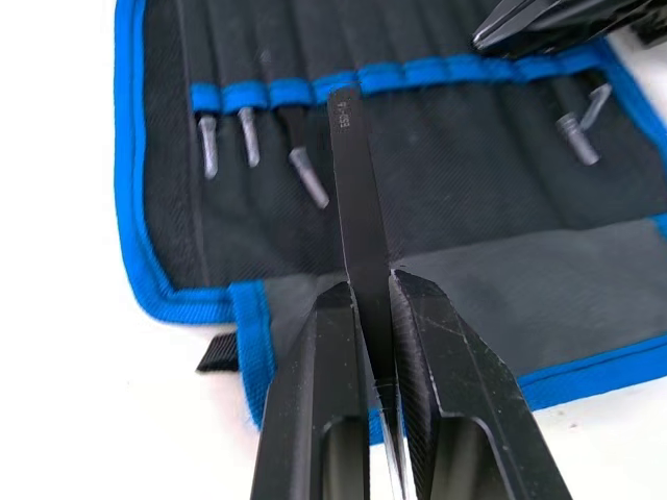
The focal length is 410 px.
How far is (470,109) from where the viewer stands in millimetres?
169

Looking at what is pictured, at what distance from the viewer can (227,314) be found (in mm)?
124

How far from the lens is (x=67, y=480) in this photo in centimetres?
10.9

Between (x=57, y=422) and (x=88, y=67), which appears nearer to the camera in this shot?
(x=57, y=422)

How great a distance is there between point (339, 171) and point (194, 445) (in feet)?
0.283

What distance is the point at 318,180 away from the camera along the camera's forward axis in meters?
0.145

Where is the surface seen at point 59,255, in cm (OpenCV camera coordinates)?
(-8.9, 0.3, 13.2)

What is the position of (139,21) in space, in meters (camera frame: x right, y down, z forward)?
(-0.080, -0.094, 0.168)

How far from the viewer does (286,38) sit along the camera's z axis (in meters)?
0.171

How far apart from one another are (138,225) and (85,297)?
1.08 inches

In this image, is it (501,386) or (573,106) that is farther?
(573,106)

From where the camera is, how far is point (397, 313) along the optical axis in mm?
84

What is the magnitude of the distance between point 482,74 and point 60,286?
180 mm

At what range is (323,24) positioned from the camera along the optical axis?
17.6 cm

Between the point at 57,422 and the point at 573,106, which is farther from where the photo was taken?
the point at 573,106

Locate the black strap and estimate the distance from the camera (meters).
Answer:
[217, 355], 0.122 meters

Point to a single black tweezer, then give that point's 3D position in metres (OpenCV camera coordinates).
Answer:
(354, 188), at (0.006, -0.016, 0.111)

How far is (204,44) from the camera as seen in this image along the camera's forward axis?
166 millimetres

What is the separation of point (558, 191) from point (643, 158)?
0.146 ft
